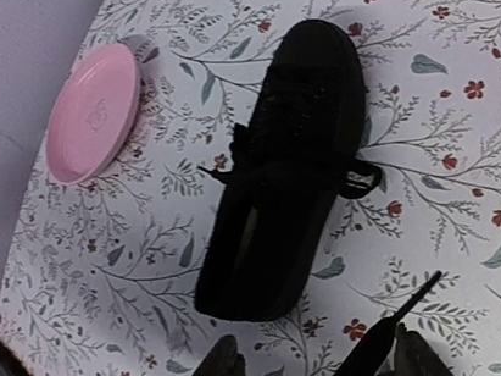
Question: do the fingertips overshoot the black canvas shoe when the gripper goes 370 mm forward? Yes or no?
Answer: yes

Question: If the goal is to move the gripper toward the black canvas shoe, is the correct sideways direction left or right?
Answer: left

